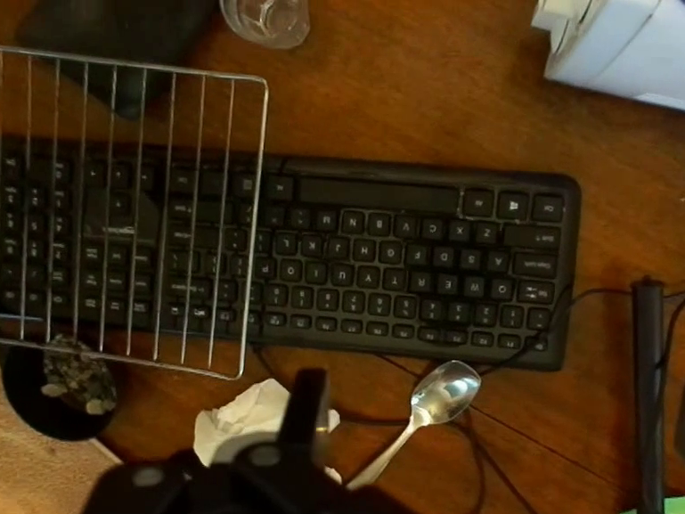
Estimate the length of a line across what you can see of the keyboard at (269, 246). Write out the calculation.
True size ≈ 13.7 cm
Endpoints: (261, 343), (278, 156)
Size in pixels = √((278 - 261)² + (343 - 156)²) = 188 px
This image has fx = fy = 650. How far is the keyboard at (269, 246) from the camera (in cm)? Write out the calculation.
Depth = focal length × true size / size in pixels = 650 × 13.7 / 188 = 47.4 cm
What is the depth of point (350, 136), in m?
0.463
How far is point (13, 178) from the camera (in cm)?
48.9
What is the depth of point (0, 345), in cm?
52.5
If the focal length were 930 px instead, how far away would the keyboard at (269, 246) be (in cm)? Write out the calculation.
Depth = focal length × true size / size in pixels = 930 × 13.7 / 188 = 67.8 cm
